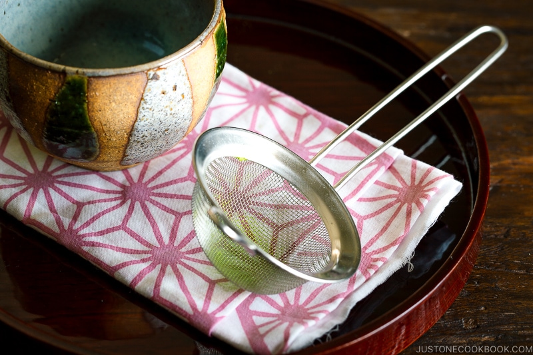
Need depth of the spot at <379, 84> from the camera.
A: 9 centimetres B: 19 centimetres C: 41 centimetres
C: 41 centimetres

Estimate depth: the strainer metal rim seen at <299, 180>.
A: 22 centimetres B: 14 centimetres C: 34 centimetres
C: 34 centimetres

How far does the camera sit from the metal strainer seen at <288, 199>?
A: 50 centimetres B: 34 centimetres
B: 34 centimetres

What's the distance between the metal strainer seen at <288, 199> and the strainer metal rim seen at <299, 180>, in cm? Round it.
1 centimetre.

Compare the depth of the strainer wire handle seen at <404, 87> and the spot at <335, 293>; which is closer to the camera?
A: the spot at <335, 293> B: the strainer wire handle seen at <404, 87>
A: the spot at <335, 293>

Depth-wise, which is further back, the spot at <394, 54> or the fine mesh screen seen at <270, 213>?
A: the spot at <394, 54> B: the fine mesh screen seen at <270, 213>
A: the spot at <394, 54>

